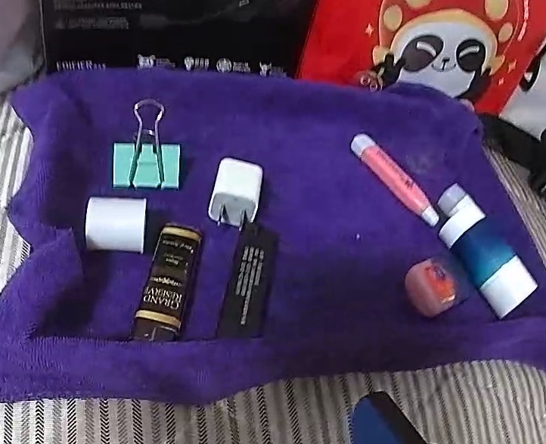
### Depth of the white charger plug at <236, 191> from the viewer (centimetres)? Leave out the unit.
26.5

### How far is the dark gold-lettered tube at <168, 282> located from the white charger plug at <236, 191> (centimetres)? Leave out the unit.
6.7

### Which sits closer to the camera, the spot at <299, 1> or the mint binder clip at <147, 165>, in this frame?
mint binder clip at <147, 165>

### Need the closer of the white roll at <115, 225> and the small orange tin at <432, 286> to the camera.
white roll

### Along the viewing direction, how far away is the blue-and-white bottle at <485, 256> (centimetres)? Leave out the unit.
28.1

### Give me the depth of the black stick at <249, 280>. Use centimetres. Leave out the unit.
24.7

